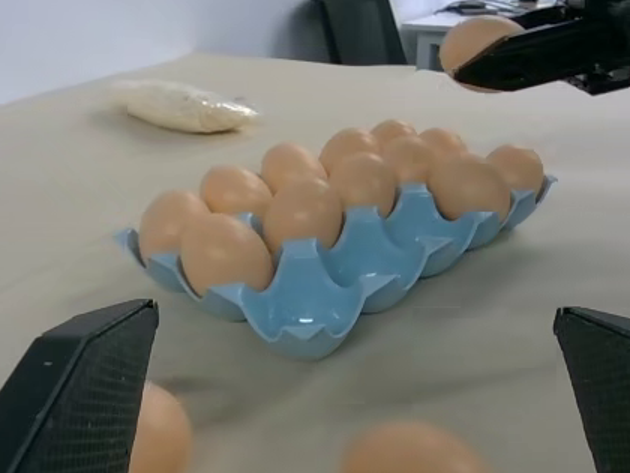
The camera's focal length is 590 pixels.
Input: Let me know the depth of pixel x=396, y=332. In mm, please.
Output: 274
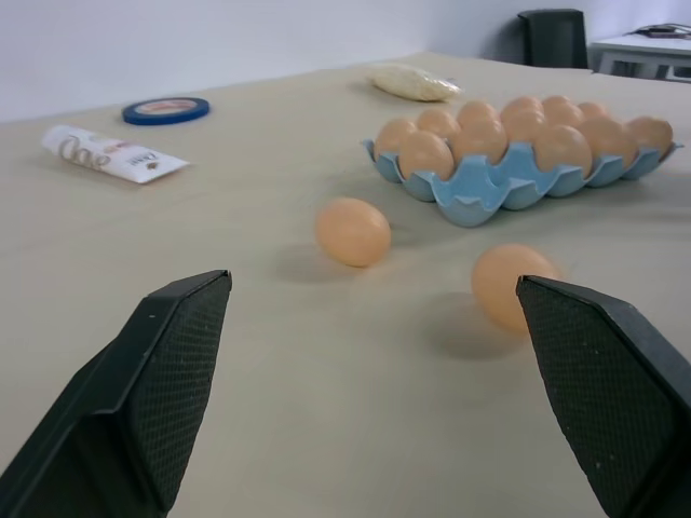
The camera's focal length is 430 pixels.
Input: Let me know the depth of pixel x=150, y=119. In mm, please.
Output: 564
